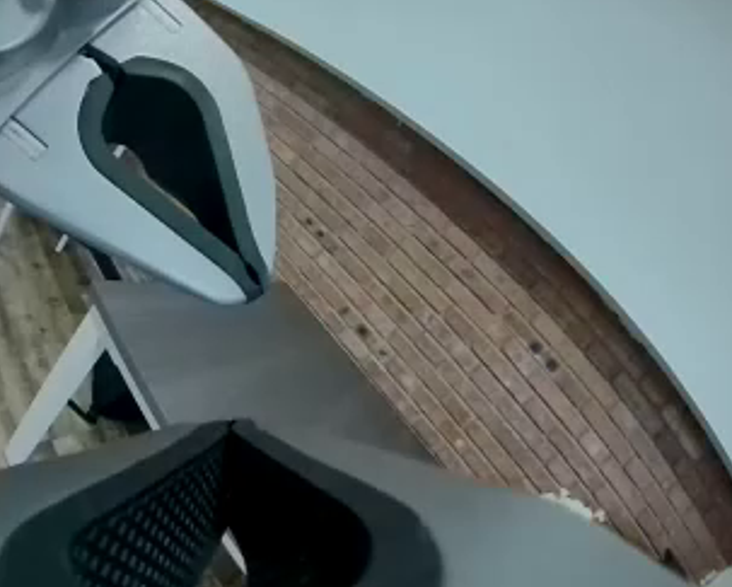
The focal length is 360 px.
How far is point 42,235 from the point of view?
127.6cm

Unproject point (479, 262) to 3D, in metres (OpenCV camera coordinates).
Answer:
(0.350, -0.091, 1.166)

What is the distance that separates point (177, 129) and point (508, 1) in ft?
4.046

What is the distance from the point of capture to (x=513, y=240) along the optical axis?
3.736 ft

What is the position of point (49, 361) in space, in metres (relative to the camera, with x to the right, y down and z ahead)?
(-1.100, 0.285, 0.988)

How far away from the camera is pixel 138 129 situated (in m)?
0.108

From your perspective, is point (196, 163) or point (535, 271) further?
point (535, 271)

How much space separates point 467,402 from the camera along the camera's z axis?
1.181 meters

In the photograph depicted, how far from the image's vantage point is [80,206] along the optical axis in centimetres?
7.6

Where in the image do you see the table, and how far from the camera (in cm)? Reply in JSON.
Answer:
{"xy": [221, 351], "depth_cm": 70.0}

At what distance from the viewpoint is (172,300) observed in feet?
2.228

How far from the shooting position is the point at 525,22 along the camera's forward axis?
3.001 feet

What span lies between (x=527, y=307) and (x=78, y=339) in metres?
1.178

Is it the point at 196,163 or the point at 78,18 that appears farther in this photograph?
the point at 196,163

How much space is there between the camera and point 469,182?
1161mm

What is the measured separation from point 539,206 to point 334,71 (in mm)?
758

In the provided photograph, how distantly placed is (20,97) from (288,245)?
1.270 meters
